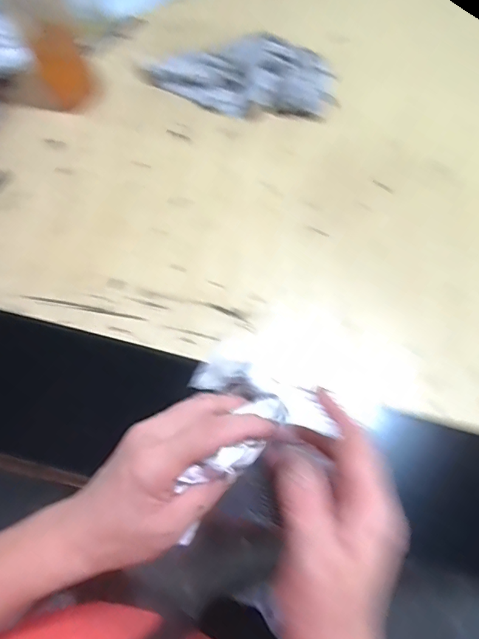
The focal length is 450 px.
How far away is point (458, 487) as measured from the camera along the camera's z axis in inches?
47.04

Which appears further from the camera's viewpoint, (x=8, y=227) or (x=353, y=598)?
(x=8, y=227)

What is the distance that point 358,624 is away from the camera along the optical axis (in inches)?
9.29

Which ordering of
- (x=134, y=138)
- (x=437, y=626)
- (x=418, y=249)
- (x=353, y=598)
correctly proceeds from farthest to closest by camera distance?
(x=437, y=626) > (x=134, y=138) > (x=418, y=249) > (x=353, y=598)

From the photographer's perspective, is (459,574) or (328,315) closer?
(328,315)

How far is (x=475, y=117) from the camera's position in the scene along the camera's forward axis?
0.581 m

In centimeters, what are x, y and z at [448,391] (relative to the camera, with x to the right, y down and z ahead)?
(21.9, 7.5, 47.0)

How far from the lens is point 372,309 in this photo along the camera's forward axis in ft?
1.637

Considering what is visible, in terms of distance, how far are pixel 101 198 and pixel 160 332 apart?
0.613 ft

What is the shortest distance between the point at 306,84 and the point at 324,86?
2.7cm

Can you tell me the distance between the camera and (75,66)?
583mm

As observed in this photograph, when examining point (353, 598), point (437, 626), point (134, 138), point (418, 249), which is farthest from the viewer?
point (437, 626)

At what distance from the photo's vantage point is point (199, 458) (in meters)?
0.273

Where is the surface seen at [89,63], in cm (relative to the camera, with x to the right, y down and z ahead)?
(-19.8, -33.6, 59.1)

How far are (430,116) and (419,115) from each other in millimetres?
14

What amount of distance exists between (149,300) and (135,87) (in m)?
0.304

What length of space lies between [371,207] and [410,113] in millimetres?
167

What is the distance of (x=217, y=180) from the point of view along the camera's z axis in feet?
1.792

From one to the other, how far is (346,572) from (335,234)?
36.1 cm

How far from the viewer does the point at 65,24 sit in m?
0.555

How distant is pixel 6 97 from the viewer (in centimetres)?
59.9

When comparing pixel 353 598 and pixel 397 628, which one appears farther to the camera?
pixel 397 628

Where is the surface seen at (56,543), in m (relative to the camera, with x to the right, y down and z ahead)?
(-0.111, 0.135, 0.271)
